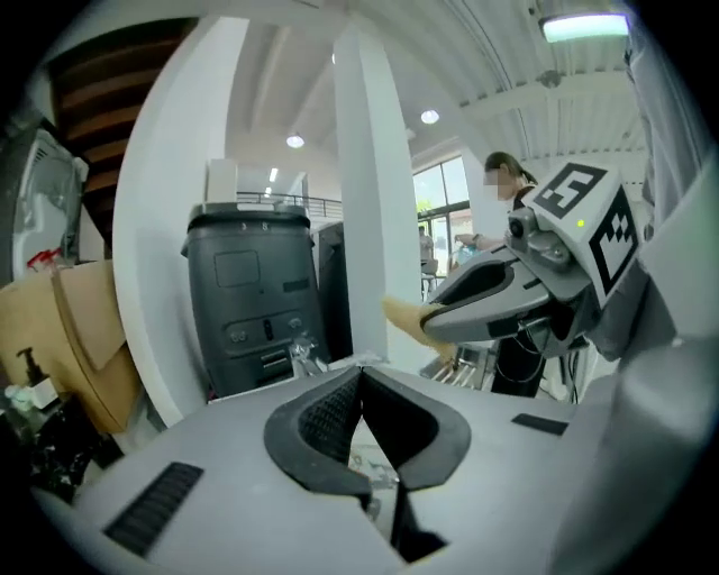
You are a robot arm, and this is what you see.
(1) Say the depth of the spot at (223, 385). (in metres) Just the number.
Solution: 0.55
(2) Say the depth of the spot at (455, 301). (in metres) Just the number.
Solution: 0.16
(3) Say the depth of the spot at (456, 293). (in metres) Just the number.
Solution: 0.16
(4) Say the depth of the spot at (373, 176). (in metres) Just the number.
Solution: 0.55
